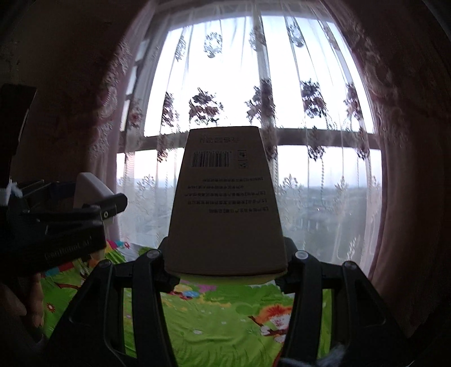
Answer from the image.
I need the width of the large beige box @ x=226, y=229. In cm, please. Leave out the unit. 5.2
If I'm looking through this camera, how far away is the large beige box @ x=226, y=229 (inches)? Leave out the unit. 3.0
